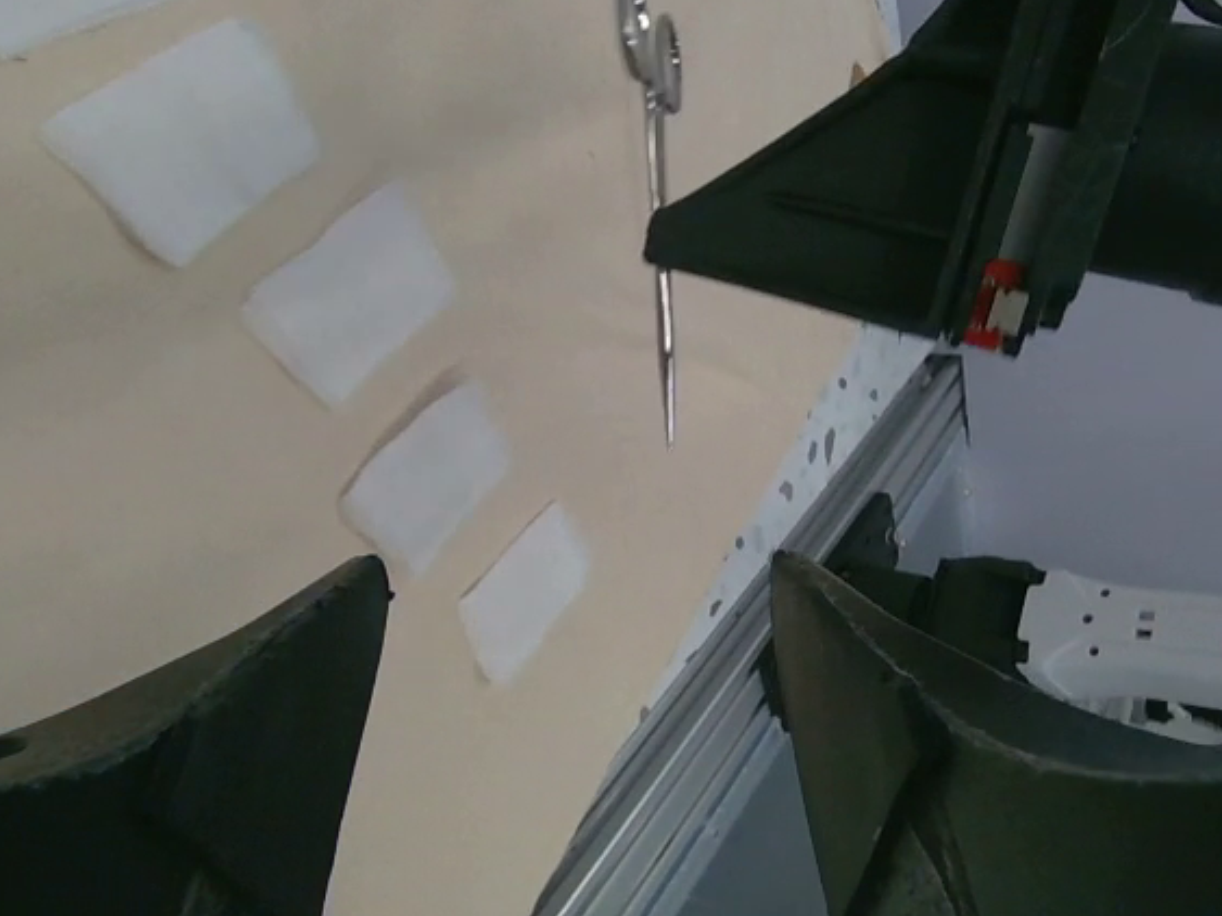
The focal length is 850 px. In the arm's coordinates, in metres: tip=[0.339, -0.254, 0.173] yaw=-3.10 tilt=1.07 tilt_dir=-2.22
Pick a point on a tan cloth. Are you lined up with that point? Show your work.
Tan cloth: pixel (131, 480)
Spot straight below the gripper: (188, 467)
Offset right in the picture: about -0.016 m
Offset up in the picture: about -0.001 m
Picture right, in the arm's axes = (cos(yaw), sin(yaw)) = (cos(-3.10), sin(-3.10)) = (-0.999, -0.042)
Picture up, in the arm's axes = (-sin(yaw), cos(yaw)) = (0.042, -0.999)
Move = offset right * picture right + offset up * picture up = -0.016 * (-0.999, -0.042) + (-0.001) * (0.042, -0.999) = (0.016, 0.002) m
New position = tip + move = (0.339, -0.254) + (0.016, 0.002) = (0.355, -0.252) m
Distance to move = sqrt(0.016^2 + 0.002^2) = 0.016 m
Lined up (within 0.02 m)? 0.016 < 0.02, so yes
